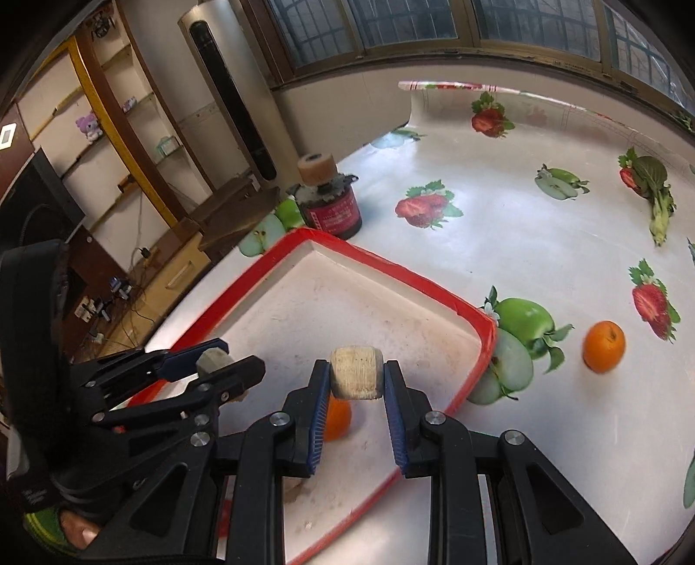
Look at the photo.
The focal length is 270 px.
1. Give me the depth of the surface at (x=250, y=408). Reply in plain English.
The camera is separated from the surface at (x=250, y=408) by 18.3 centimetres.
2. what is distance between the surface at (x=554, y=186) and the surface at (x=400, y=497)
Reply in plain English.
Between the surface at (x=554, y=186) and the surface at (x=400, y=497), the distance is 36.1 centimetres.
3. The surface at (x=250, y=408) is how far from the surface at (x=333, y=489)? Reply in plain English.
As the crow flies, the surface at (x=333, y=489) to the surface at (x=250, y=408) is 8.9 centimetres.
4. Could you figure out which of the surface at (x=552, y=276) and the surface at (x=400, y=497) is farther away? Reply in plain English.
As for the surface at (x=552, y=276) and the surface at (x=400, y=497), the farther away is the surface at (x=552, y=276).
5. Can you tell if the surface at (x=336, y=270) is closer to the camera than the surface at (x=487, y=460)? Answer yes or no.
no
